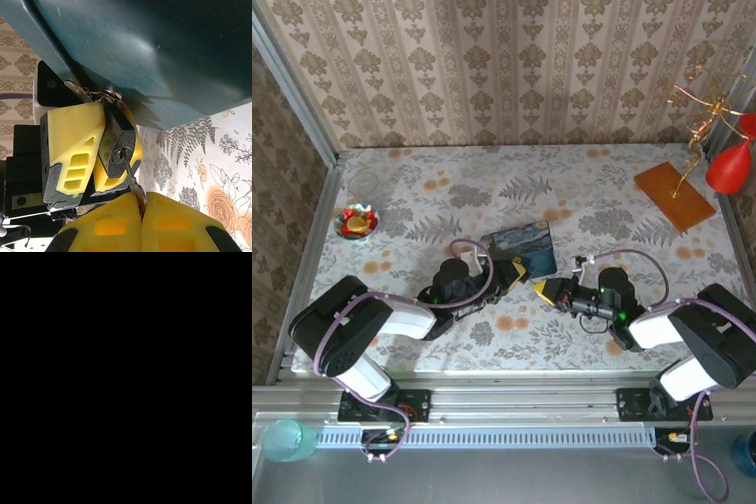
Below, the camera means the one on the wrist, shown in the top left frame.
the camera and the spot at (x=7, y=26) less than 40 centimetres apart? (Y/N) N
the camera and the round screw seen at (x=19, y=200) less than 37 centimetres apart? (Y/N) Y
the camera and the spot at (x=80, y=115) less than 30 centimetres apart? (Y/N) Y
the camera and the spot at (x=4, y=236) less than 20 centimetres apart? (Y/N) N
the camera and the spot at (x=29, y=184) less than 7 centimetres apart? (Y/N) N
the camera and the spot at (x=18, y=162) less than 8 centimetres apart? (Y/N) N
